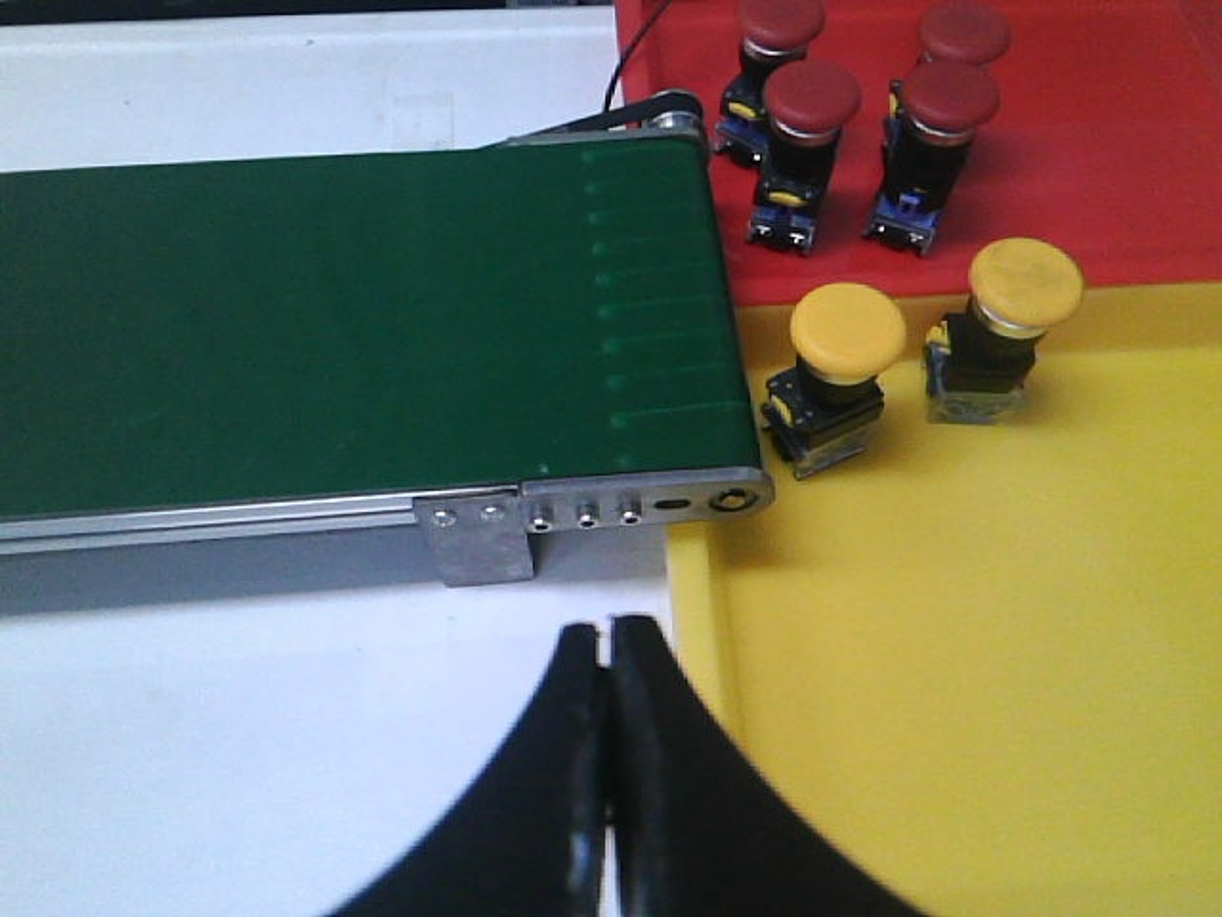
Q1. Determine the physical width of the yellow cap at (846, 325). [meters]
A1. Something like 0.036 m.

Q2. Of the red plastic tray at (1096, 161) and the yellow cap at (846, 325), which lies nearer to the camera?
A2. It looks like the yellow cap is nearer.

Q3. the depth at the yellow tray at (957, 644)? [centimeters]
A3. That's 33.4 cm.

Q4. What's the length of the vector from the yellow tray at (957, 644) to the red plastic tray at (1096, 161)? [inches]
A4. It's about 10.4 in.

